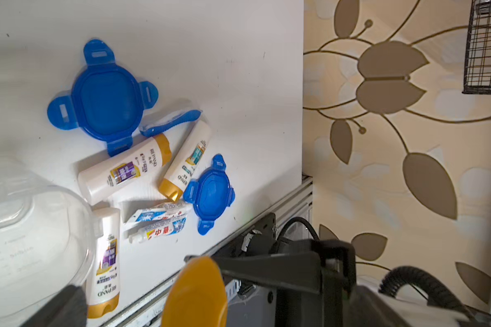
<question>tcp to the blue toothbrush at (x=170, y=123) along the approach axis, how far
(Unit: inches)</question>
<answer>11.6 in.</answer>
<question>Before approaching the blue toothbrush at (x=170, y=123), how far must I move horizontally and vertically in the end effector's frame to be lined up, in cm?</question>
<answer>Left by 6.5 cm and down by 6.1 cm.</answer>
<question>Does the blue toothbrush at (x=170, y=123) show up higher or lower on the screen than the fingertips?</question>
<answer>Higher.</answer>
